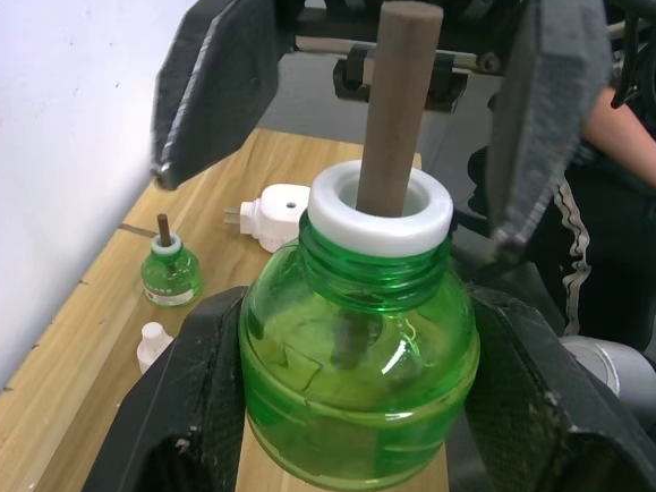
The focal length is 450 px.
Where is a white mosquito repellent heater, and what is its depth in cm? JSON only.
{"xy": [280, 212], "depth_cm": 36.1}
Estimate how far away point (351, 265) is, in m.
0.06
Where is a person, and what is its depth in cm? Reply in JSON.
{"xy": [620, 205], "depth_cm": 87.4}
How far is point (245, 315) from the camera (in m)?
0.08
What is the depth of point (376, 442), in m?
0.07
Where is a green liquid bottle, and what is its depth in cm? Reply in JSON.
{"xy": [359, 374], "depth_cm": 6.8}
